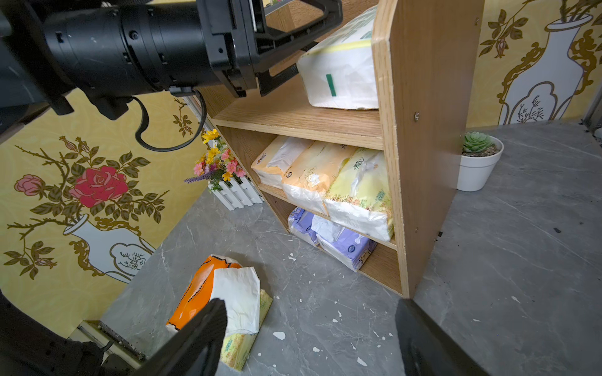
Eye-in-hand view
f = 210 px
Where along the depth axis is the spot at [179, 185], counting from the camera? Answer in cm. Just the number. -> 82.6
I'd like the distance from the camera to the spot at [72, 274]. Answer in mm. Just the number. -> 578
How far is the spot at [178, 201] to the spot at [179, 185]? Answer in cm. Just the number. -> 5.7
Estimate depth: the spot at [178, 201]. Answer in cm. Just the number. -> 81.8
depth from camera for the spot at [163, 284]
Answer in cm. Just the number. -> 57.9
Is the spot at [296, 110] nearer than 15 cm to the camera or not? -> no
